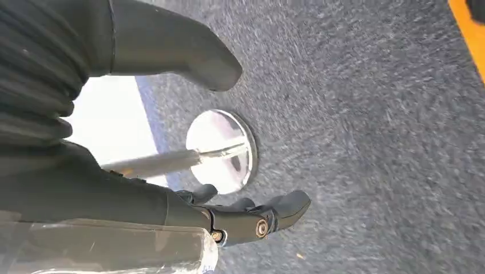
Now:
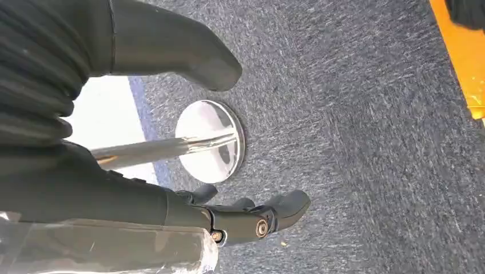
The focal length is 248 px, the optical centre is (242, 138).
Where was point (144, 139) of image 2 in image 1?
[156, 150]
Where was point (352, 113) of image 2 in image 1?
[368, 119]
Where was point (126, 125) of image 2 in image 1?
[137, 136]
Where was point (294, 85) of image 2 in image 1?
[306, 92]
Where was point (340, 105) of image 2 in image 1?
[354, 112]
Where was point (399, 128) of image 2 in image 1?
[419, 134]
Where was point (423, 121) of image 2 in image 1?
[446, 126]
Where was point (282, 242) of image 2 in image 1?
[298, 254]
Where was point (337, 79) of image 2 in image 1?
[350, 85]
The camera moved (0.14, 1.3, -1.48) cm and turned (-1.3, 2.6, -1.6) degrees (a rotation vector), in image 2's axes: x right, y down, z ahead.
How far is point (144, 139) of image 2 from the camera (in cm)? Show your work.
Match in image 1: (156, 150)
Lens distortion: small
Without the rotation = (156, 150) rotated by (1.3, -2.6, 1.6) degrees = (143, 142)
Shift in y = 142 − 139 = 3 px, too small to triangulate
Depth by eye ≈ 117.3 cm
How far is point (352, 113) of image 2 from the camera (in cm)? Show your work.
Match in image 1: (368, 119)
Lens distortion: small
Without the rotation = (368, 119) rotated by (1.3, -2.6, 1.6) degrees = (355, 117)
Shift in y = 117 − 113 = 4 px, too small to triangulate
Depth by eye ≈ 65.7 cm
